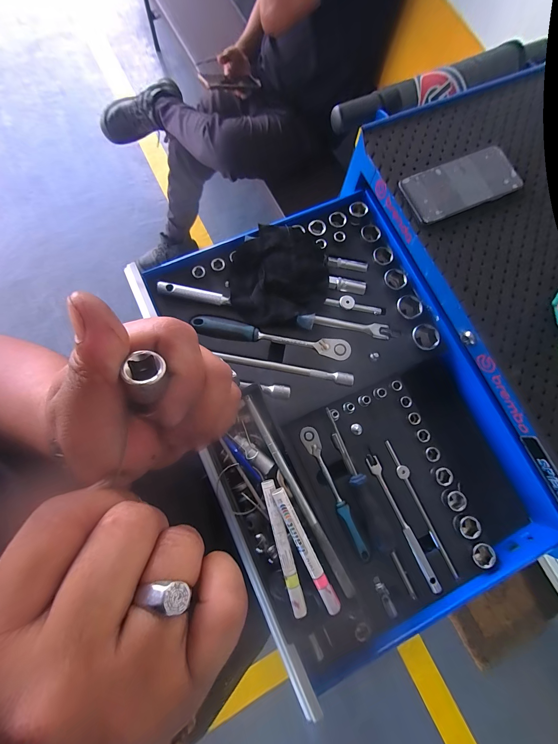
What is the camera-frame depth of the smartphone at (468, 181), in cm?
39.5
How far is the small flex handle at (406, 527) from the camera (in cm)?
39.7
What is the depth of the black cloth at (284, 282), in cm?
44.3
